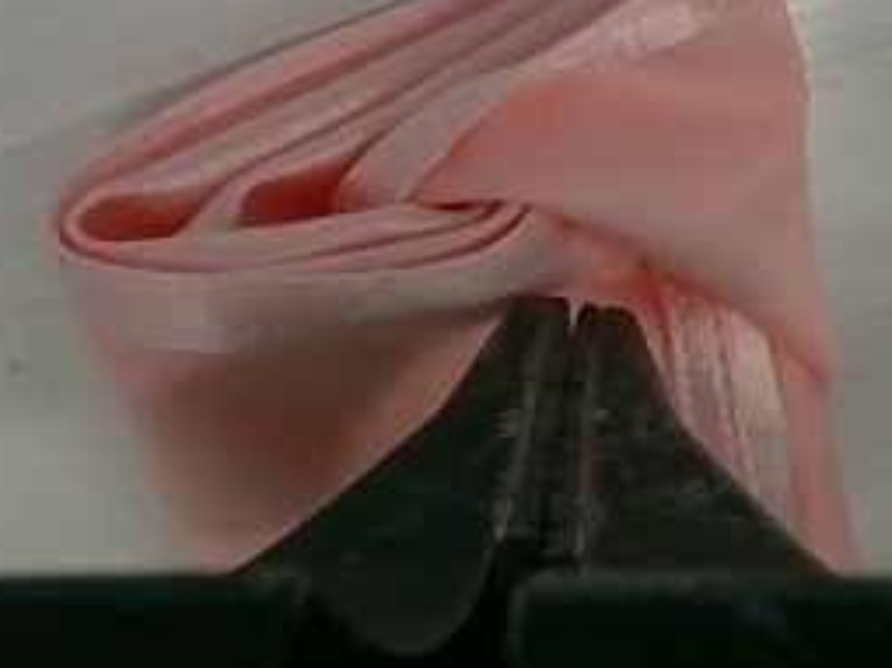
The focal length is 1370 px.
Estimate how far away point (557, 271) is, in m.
0.160
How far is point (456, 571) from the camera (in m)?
0.077
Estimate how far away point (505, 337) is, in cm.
12.7
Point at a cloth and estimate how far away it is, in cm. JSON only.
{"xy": [306, 246], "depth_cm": 15.2}
